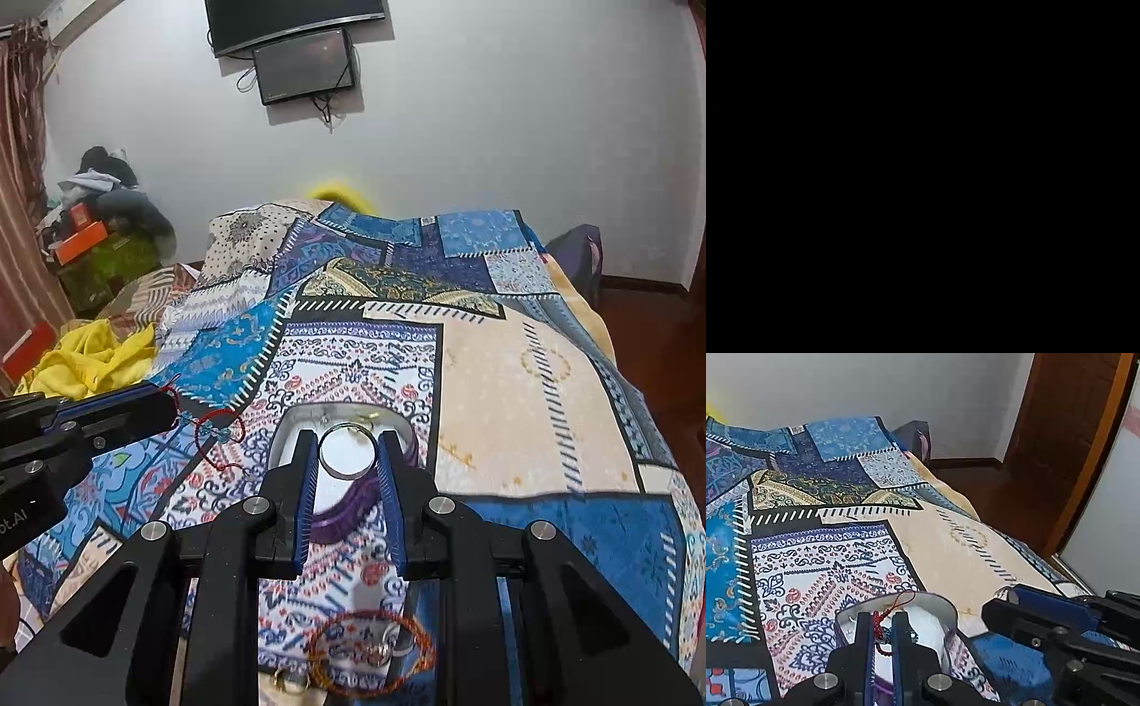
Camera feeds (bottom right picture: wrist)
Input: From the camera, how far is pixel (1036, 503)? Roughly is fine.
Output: The camera is 79 inches from pixel (1036, 503).
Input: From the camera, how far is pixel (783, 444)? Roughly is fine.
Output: The camera is 29 inches from pixel (783, 444).
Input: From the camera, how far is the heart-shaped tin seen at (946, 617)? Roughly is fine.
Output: The camera is 10 inches from the heart-shaped tin seen at (946, 617).
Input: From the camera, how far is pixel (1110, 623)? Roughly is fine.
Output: The camera is 6 inches from pixel (1110, 623).
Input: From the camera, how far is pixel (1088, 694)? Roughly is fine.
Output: The camera is 3 inches from pixel (1088, 694).
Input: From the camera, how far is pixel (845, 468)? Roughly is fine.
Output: The camera is 27 inches from pixel (845, 468).
